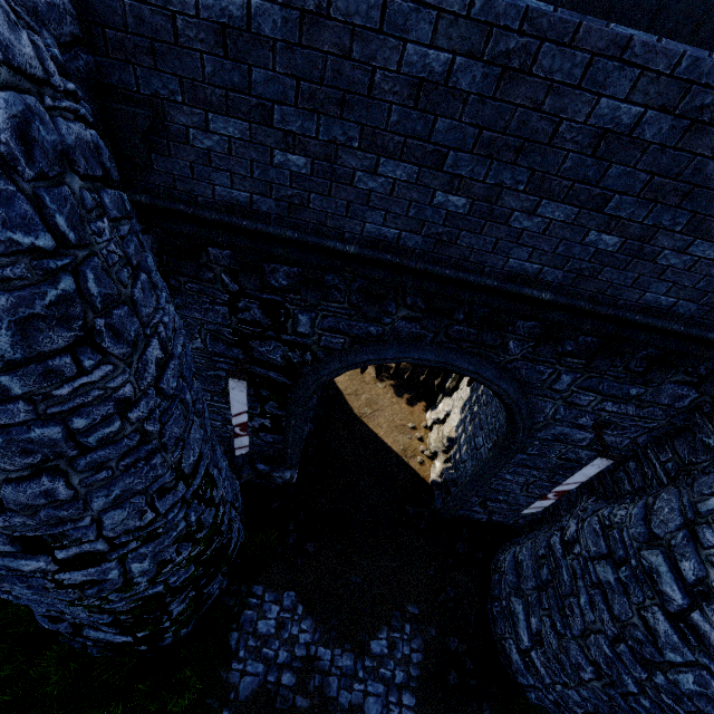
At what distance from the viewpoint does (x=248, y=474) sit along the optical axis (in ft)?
33.1

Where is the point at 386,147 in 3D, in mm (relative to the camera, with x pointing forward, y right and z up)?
(3824, 317, 2241)

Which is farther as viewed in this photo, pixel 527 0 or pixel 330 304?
pixel 330 304

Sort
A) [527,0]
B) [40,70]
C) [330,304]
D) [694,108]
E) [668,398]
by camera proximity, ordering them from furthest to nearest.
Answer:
[668,398] → [330,304] → [694,108] → [527,0] → [40,70]

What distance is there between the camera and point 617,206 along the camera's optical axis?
3971mm

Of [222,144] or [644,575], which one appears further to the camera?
[644,575]

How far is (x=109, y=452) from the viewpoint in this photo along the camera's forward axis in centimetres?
400

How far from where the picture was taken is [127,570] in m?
5.23

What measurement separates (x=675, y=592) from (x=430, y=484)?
23.2 feet

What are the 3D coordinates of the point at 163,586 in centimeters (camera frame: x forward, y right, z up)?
(612, -332, -393)

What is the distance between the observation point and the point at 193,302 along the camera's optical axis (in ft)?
20.7

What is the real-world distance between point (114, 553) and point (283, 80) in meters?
6.15

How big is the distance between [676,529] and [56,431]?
9.12 m

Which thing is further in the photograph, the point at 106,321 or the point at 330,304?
the point at 330,304

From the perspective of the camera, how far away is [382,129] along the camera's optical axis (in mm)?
3713

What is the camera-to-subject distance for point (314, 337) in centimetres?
657

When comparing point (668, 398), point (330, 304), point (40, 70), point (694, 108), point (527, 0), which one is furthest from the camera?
point (668, 398)

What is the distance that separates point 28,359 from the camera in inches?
113

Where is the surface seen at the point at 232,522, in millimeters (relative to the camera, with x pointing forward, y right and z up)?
(8195, -2856, -3803)

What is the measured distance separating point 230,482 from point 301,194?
6731 millimetres

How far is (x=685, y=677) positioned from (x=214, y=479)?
329 inches

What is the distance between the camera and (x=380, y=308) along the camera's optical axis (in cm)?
574

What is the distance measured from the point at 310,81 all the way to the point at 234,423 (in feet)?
19.1
